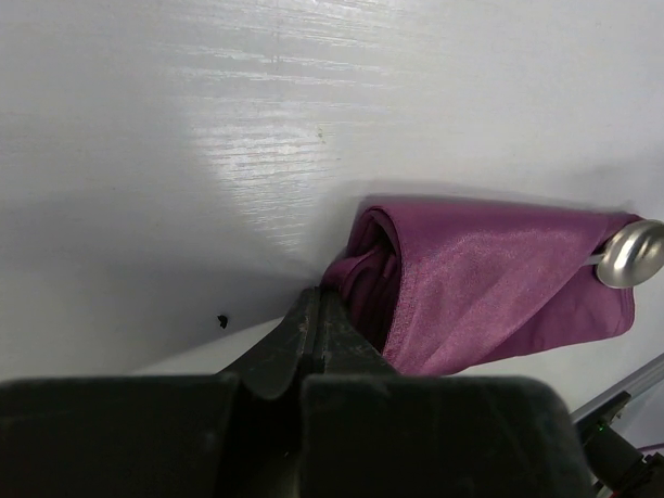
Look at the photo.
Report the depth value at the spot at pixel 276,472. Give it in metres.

0.060 m

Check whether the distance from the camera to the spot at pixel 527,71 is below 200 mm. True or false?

True

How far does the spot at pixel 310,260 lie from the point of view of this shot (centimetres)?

14.0 cm

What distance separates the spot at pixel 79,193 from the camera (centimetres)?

9.3 cm

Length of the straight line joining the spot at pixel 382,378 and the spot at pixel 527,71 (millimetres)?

149 mm

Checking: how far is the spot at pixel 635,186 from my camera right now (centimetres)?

24.6 cm

